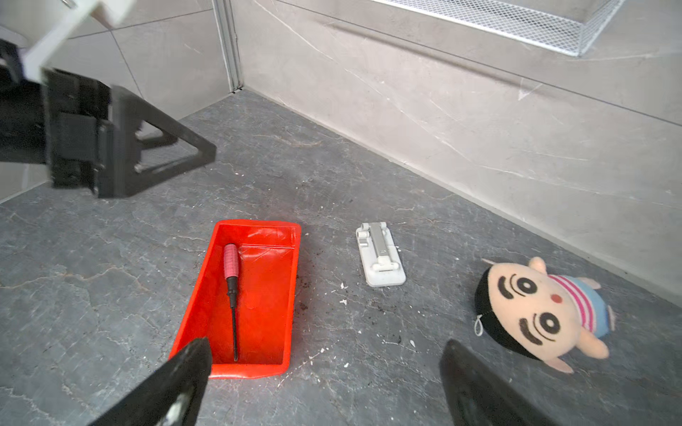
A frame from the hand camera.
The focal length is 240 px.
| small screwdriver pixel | (233, 291) |
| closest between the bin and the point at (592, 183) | The bin. |
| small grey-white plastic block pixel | (380, 258) |
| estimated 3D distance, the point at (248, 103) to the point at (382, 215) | 52 cm. |
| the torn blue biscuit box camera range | Can't see any torn blue biscuit box. |
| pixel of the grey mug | Not found. |
